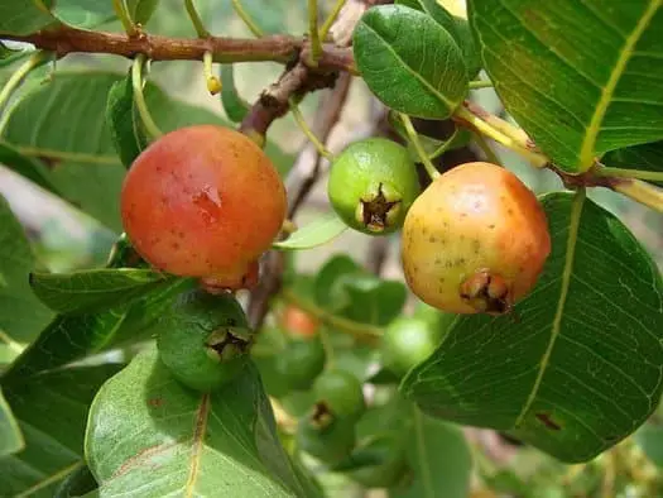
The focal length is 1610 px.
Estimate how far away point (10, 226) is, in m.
0.34
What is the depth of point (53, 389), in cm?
30.5
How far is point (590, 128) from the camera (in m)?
0.25
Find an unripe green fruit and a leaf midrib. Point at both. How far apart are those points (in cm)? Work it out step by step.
Unripe green fruit: at (203, 340), depth ≈ 27.0 cm
Leaf midrib: at (560, 303), depth ≈ 28.6 cm
Difference across the image ≈ 6.2 cm
Depth difference = 28.6 − 27.0 = 1.6 cm
Total distance = √(difference across the image² + depth difference²) = √(6.2² + 1.6²) = 6.4 cm
